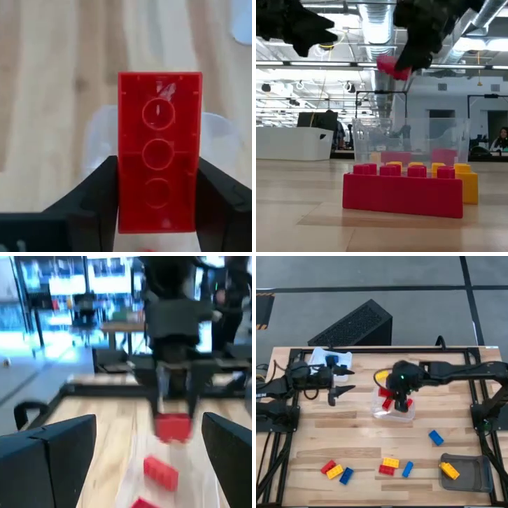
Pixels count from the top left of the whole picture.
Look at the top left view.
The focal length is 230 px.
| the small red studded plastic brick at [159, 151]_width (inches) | 1.3 |
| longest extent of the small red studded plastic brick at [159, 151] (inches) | 2.6 |
